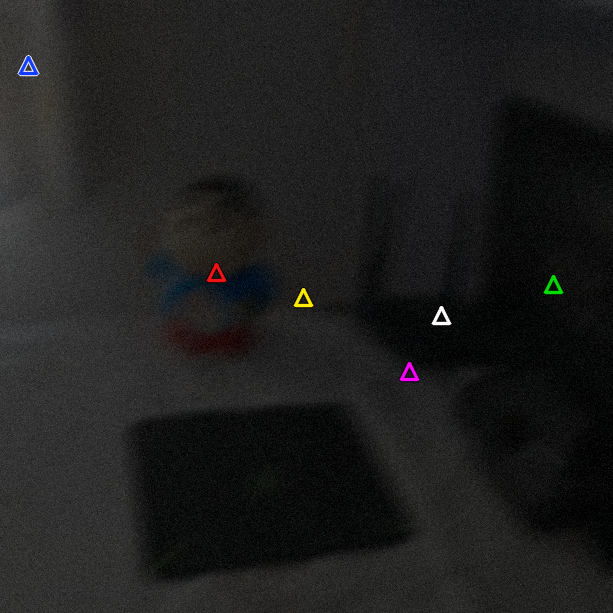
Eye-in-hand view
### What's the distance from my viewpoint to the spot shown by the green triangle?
About 22.2 inches

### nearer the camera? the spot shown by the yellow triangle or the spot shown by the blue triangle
The spot shown by the blue triangle

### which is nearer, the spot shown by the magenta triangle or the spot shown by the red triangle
The spot shown by the red triangle

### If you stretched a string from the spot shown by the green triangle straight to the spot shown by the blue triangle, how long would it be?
About 31.1 inches

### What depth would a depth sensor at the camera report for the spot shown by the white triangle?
About 33.0 inches

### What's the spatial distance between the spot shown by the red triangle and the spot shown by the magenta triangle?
About 11.7 inches

